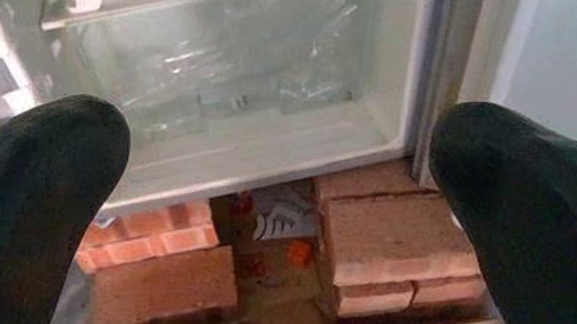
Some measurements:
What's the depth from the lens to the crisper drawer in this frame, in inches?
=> 24.5
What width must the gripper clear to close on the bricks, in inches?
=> 3.5
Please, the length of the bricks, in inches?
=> 8.2
